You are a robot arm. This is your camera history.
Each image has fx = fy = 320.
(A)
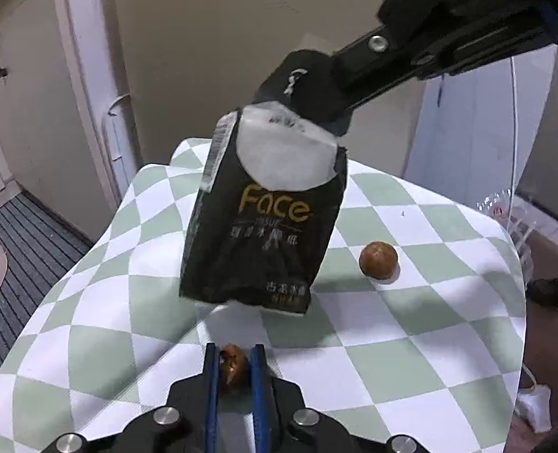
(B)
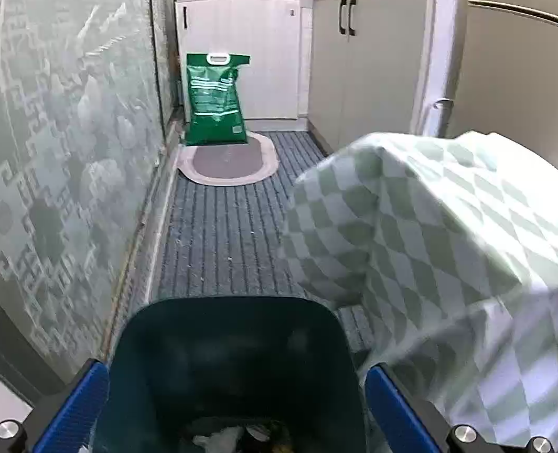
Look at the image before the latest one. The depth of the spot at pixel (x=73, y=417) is 8.7 cm.
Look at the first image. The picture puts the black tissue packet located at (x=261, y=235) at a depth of 10.7 cm.
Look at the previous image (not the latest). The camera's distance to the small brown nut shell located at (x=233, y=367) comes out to 10.9 cm.
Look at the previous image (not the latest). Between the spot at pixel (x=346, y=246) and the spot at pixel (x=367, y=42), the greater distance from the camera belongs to the spot at pixel (x=346, y=246).
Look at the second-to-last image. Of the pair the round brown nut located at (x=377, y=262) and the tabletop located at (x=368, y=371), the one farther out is the round brown nut.
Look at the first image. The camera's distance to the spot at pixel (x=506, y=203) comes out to 49.4 cm.
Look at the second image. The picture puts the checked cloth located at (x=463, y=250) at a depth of 16.0 cm.
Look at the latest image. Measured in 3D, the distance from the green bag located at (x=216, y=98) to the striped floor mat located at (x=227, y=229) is 70.0 cm.
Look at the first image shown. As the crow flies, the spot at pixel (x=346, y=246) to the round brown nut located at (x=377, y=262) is 2.3 cm.
